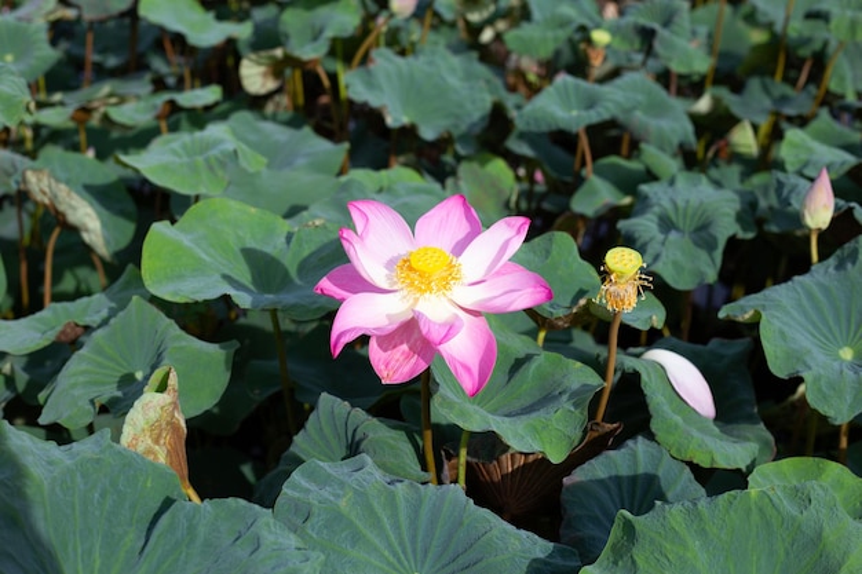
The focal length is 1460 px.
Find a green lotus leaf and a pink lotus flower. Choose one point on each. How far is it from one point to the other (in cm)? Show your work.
Green lotus leaf: at (241, 259), depth: about 160.8 cm
Pink lotus flower: at (427, 289), depth: about 131.6 cm
Gap in the image plane: about 20.8 cm
Depth gap = 160.8 - 131.6 = 29.2 cm
Straight-line distance = sqrt(gap in the image plane^2 + depth gap^2) = sqrt(20.8^2 + 29.2^2) = 35.9 cm
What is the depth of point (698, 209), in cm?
184.6
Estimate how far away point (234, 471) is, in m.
1.740
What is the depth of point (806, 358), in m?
1.505
